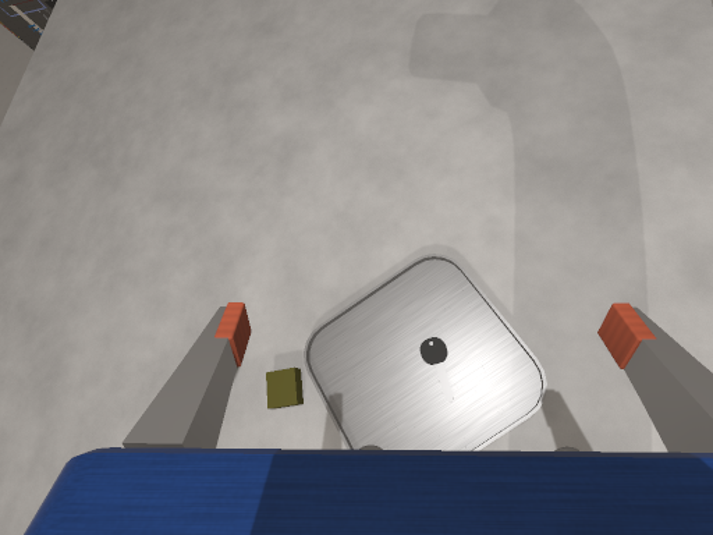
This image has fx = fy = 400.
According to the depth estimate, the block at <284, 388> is thirty-six centimetres from the camera.
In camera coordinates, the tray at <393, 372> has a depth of thirty-five centimetres.
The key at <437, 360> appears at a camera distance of thirty-four centimetres.
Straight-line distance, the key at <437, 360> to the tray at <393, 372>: four centimetres.
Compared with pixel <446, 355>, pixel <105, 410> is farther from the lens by eight centimetres.
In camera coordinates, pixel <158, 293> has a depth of forty-six centimetres.
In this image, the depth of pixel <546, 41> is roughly forty-two centimetres.
